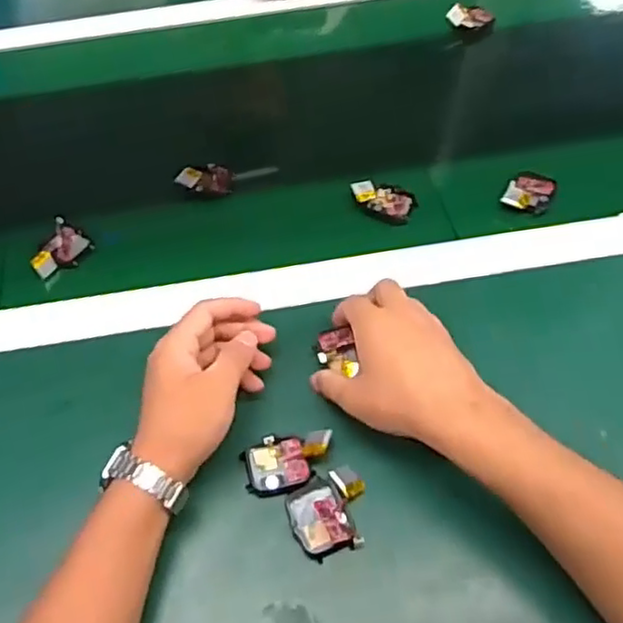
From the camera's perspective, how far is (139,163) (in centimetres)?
80.8

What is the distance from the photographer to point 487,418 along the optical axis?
39.9 cm

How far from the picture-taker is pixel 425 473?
465mm

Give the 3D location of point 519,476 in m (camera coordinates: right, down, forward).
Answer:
(0.117, 0.093, 0.387)

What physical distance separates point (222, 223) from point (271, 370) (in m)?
0.175

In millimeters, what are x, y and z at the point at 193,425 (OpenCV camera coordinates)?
(-76, 73, 417)

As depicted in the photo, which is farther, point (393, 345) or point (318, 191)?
point (318, 191)

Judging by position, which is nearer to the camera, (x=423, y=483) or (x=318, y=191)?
(x=423, y=483)

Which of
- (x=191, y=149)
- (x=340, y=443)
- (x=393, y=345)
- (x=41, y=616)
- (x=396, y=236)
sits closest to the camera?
(x=41, y=616)

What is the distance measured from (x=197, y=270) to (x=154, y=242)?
48mm

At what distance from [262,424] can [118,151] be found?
46.9 cm

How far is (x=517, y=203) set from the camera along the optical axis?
588 mm

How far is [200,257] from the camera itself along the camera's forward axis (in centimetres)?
60.7

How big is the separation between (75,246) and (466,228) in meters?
0.350

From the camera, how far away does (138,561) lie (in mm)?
396

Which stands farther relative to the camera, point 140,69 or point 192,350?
point 140,69

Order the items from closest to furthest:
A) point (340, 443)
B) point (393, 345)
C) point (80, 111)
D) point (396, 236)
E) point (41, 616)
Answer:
point (41, 616), point (393, 345), point (340, 443), point (396, 236), point (80, 111)

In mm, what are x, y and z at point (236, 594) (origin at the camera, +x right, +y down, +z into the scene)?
(-48, 178, 420)

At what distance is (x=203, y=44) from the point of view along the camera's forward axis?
0.796 m

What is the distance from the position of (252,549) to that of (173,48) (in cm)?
60.8

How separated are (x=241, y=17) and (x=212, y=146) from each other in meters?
0.173

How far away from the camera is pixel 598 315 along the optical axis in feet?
2.419

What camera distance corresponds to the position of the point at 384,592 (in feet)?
1.438
